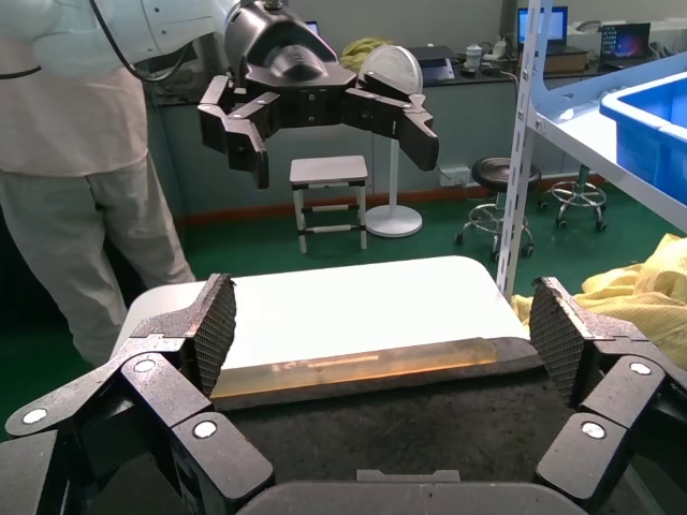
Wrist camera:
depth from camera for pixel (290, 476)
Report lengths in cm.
45.5 centimetres
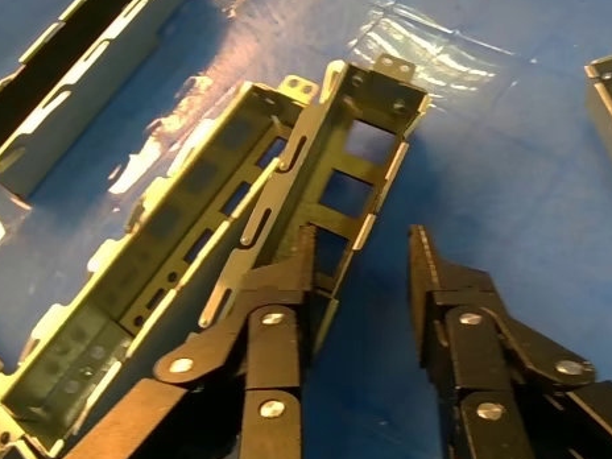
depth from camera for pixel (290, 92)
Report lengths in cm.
18.8 centimetres
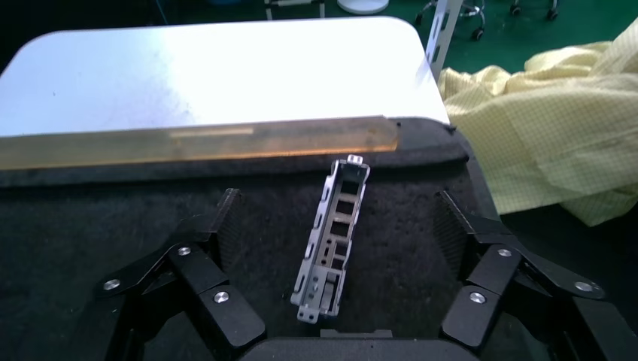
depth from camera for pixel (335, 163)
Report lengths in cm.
28.6 centimetres
